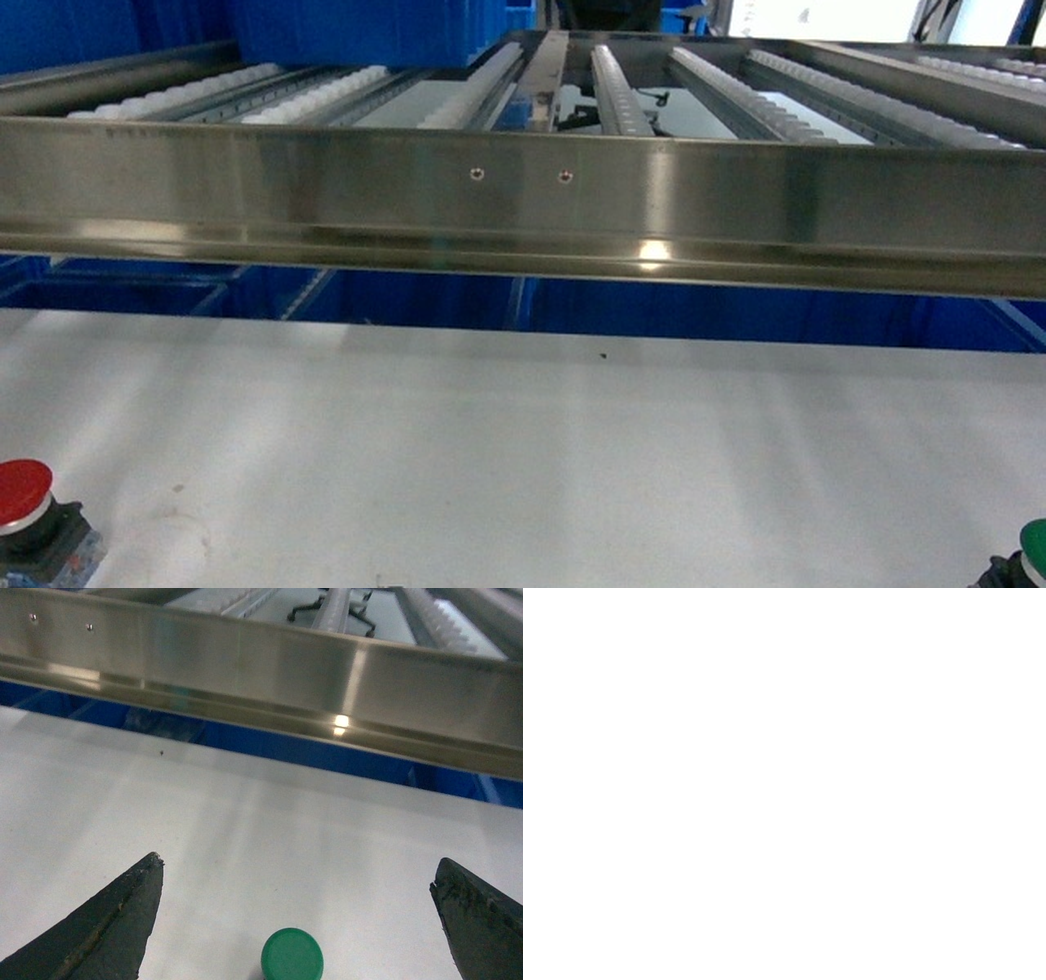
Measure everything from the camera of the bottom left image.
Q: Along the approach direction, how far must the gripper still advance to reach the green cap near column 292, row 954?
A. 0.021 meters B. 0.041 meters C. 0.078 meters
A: B
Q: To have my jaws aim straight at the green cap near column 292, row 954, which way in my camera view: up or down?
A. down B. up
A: A
